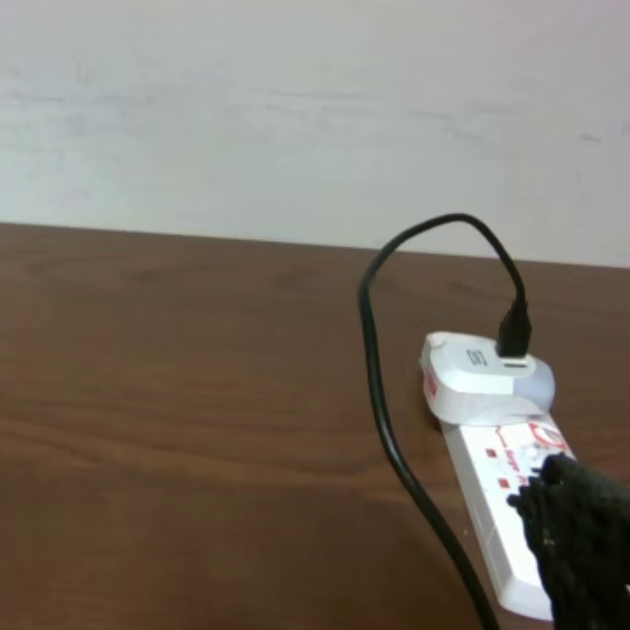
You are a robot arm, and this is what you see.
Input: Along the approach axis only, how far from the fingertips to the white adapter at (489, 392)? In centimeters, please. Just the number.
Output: 20.0
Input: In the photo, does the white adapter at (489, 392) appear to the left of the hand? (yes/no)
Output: no
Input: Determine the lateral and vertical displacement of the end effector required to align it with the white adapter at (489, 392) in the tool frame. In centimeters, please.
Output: 14.2 right and 10.2 down
